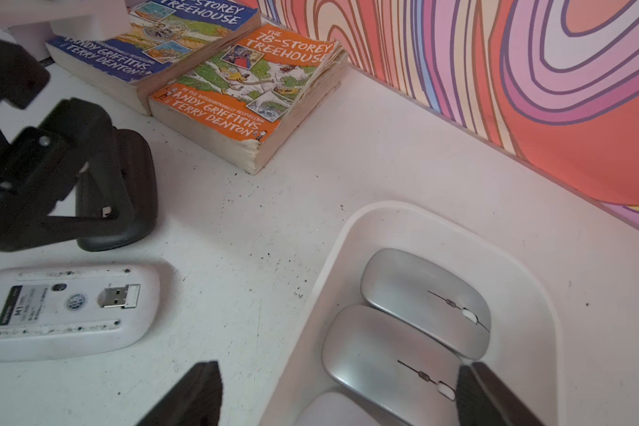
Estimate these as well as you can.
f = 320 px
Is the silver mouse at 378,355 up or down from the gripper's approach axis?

down

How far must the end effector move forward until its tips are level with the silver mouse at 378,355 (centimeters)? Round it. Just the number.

9

